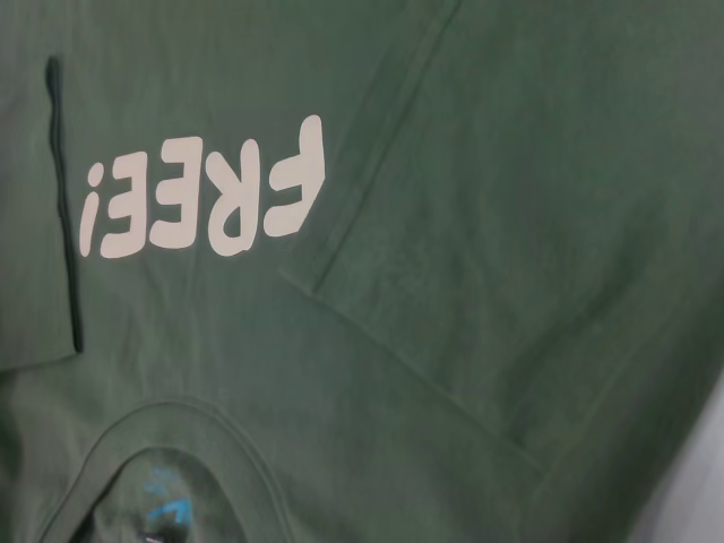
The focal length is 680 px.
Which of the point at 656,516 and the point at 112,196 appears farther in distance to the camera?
the point at 112,196

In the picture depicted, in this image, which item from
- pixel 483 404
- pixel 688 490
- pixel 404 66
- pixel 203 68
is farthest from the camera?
pixel 203 68

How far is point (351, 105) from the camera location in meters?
0.270

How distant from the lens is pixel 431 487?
0.751 feet

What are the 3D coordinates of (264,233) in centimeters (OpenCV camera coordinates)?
(-4.5, -1.7, 29.2)

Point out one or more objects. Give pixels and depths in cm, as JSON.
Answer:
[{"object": "shirt", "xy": [509, 170], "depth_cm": 22.4}]

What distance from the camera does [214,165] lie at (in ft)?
1.042

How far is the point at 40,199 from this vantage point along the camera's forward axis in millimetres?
413

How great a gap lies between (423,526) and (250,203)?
0.499 ft

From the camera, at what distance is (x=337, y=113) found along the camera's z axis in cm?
27.3

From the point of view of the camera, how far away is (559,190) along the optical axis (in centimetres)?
21.3

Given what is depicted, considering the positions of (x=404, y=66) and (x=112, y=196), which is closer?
(x=404, y=66)

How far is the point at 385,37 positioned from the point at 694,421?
171 millimetres

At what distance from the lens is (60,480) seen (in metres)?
0.364

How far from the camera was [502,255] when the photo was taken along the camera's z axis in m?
0.222

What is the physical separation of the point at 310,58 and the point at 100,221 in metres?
0.160

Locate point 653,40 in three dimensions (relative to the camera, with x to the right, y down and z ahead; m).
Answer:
(0.082, -0.068, 0.200)

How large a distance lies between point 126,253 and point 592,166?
242 millimetres
